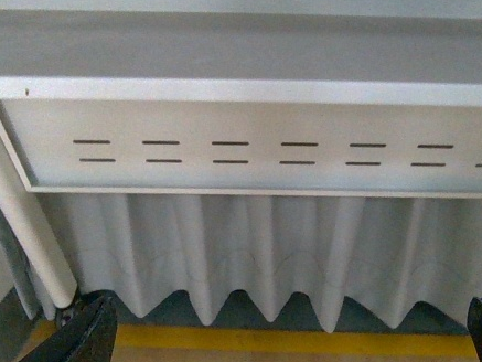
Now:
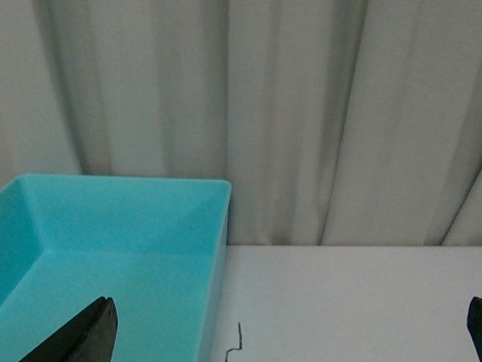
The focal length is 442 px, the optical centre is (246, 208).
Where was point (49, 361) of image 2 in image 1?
on the gripper
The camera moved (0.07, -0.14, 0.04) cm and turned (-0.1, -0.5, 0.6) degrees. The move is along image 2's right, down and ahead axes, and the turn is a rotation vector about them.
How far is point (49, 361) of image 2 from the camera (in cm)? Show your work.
In image 1: it moves with the camera, so can't triangulate
Estimated depth ≈ 7.6 cm
